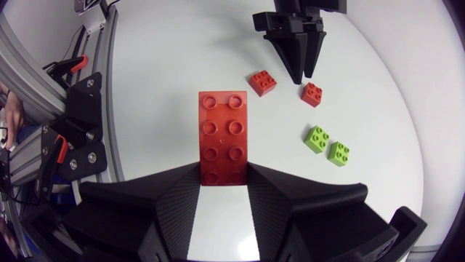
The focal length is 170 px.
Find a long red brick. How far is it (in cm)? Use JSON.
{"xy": [221, 138], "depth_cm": 10.8}
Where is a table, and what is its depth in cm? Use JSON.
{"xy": [167, 86], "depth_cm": 24.9}
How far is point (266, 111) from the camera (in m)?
0.251
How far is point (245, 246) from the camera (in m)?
0.177
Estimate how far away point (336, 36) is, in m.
0.379
